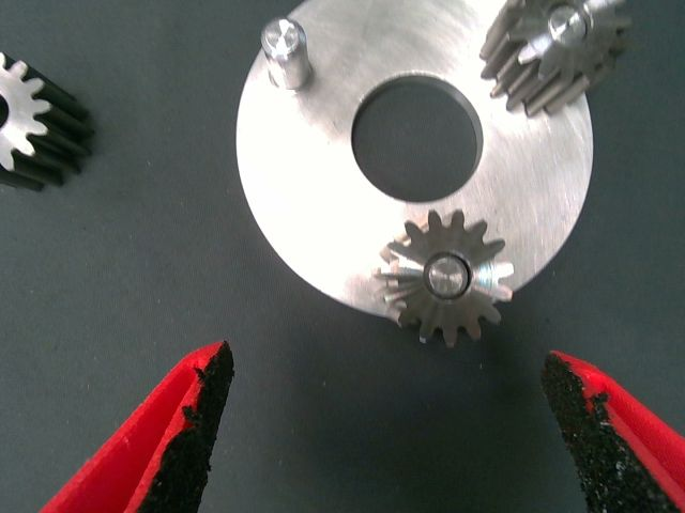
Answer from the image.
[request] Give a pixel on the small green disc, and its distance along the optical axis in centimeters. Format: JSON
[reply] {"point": null, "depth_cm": null}
